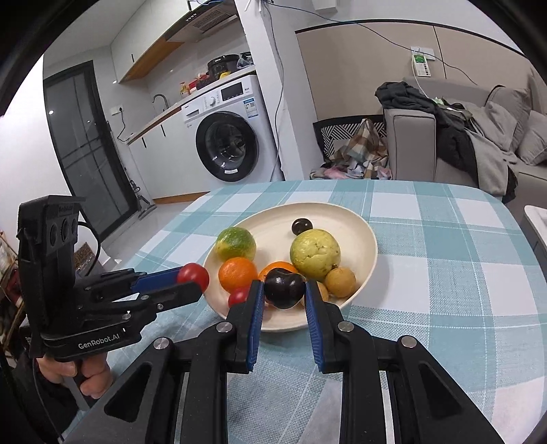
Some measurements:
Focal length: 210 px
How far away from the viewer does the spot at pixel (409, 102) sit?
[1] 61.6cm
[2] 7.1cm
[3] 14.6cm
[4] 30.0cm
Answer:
[1] 61.6cm
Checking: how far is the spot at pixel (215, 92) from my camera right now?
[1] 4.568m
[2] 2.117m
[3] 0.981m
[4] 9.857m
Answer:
[3] 0.981m
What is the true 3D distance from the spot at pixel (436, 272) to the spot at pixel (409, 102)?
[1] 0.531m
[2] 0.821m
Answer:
[2] 0.821m
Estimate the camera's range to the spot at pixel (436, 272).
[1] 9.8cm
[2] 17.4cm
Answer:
[2] 17.4cm
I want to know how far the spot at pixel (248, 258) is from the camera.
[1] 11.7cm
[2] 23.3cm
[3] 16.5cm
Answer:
[2] 23.3cm
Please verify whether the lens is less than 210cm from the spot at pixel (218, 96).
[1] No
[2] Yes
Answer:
[2] Yes
